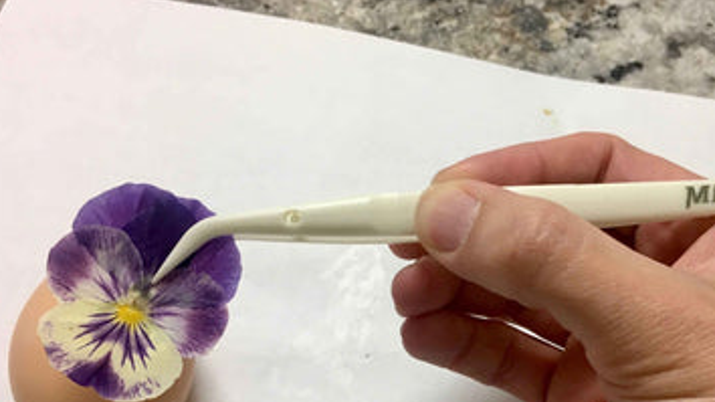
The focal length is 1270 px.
depth from camera for the white plastic tweezers
In inches, please. -> 11.3 inches
Measure the white plastic tweezers at x=572, y=196 to the flower at x=126, y=299, straight line. In inches, please. -> 4.2 inches
Compute the depth of the flower in camera coordinates. In inches, please. -> 11.8 inches
Report the point-to-point distance between the surface at x=205, y=39 and the surface at x=301, y=299. In inches, please. -> 3.7 inches
